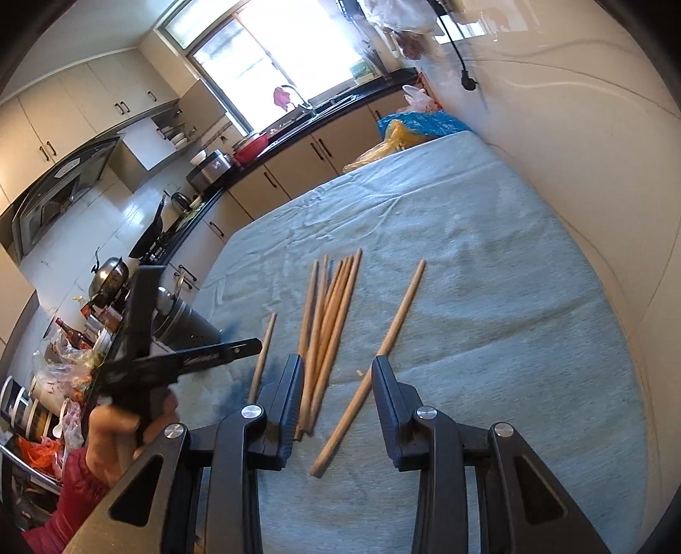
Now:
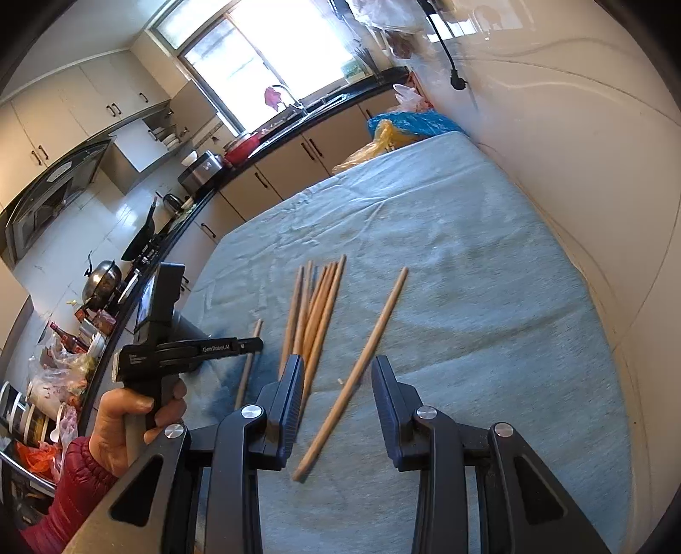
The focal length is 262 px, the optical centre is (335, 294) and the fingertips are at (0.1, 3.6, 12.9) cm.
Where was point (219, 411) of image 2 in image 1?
[230, 405]
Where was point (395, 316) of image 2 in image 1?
[414, 307]
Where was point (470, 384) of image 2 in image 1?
[493, 373]
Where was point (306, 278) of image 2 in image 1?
[321, 272]
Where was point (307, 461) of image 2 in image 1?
[325, 455]
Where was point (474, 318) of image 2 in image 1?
[493, 309]
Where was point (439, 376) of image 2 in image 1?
[460, 366]
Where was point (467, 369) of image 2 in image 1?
[489, 358]
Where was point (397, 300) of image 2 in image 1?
[416, 292]
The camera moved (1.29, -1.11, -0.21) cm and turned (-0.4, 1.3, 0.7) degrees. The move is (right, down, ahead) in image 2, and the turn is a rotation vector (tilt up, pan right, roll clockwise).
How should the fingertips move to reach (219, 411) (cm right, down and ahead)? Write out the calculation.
Same point in image 1: (230, 405)
Lens distortion: too large to triangulate
Depth by eye ≈ 28.8 cm
Right of the camera ≈ -14.8 cm
Down from the camera ≈ 14.9 cm
Offset = (right, down, depth) - fingertips = (-14.8, 14.9, 28.8) - (0.1, 3.6, 12.9) = (-14.9, 11.3, 15.9) cm
Is that point where the fingertips would close? no
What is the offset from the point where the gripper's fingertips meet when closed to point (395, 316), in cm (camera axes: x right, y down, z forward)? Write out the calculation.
Same point in image 1: (414, 307)
Lens distortion: too large to triangulate
Depth by eye ≈ 24.9 cm
Right of the camera = (x - centre x) * depth / focal length = (395 - 335) * 24.9 / 262 = 5.7 cm
Down from the camera = (y - centre y) * depth / focal length = (316 - 294) * 24.9 / 262 = 2.1 cm
Offset = (right, down, depth) - fingertips = (5.7, 2.1, 24.9) - (0.1, 3.6, 12.9) = (5.6, -1.5, 12.0) cm
Is that point where the fingertips would close? no
